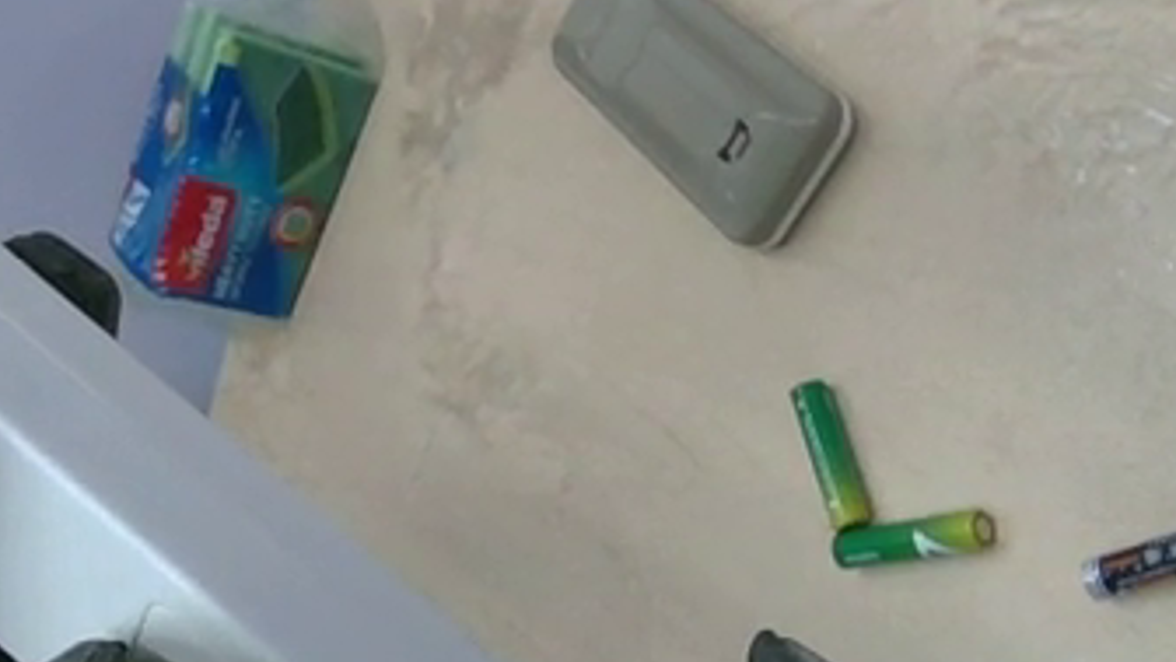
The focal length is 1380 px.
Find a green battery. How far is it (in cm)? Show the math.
Location: (838, 481)
Endpoints: (807, 382), (855, 525)
Apparent span = sqrt((855 - 807)^2 + (525 - 382)^2) = 151 px
Physical span: about 4.2 cm
Depth = focal length * physical span / apparent span = 1380 * 4.2 / 151 = 38.4 cm
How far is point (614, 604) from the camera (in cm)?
44.5
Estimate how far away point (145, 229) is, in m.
0.607
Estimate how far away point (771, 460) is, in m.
0.397
